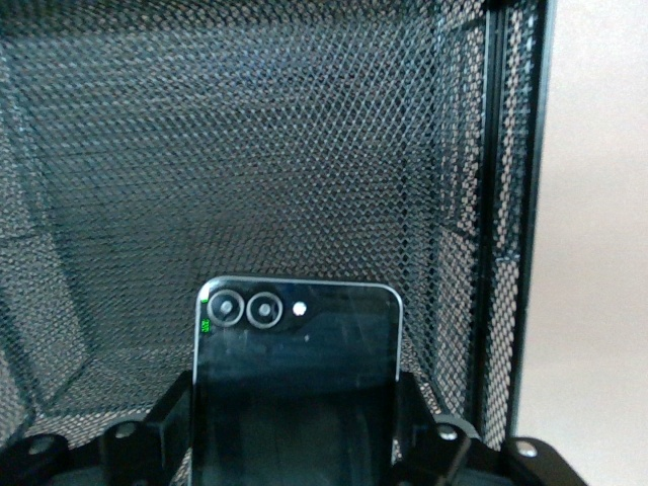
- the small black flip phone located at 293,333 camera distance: 135 mm
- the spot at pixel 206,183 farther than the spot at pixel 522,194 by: 131 mm
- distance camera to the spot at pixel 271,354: 135 mm
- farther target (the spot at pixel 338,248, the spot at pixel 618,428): The spot at pixel 618,428
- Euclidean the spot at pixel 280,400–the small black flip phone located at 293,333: 24 mm
